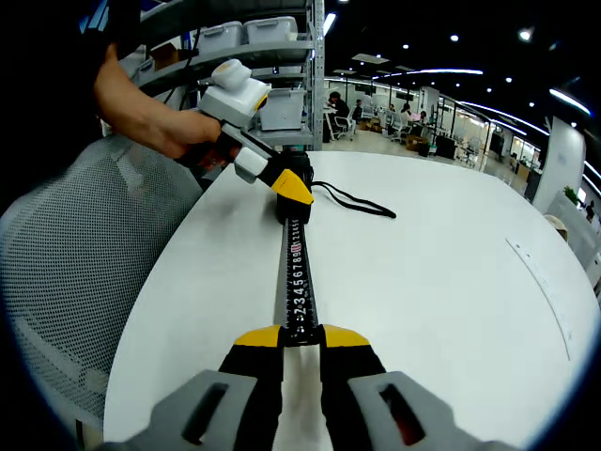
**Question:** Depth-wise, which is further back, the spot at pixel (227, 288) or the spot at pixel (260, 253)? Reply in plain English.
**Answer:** The spot at pixel (260, 253) is further.

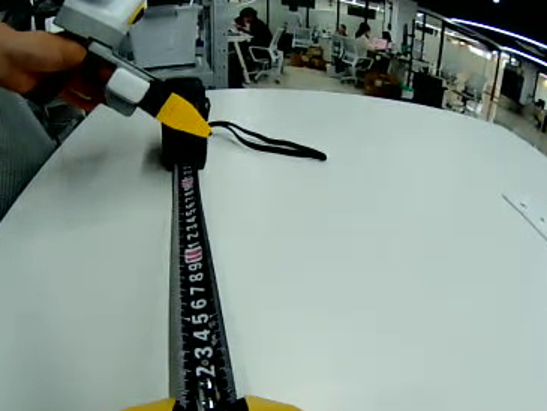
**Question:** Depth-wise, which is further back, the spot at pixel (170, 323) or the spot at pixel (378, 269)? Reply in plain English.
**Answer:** The spot at pixel (378, 269) is further.

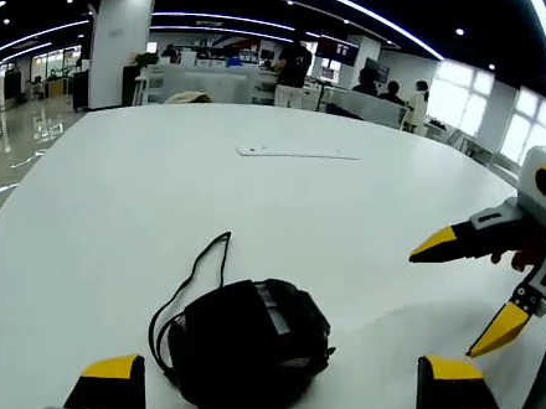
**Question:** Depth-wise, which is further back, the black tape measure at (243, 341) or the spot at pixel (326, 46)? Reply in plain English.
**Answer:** The spot at pixel (326, 46) is further.

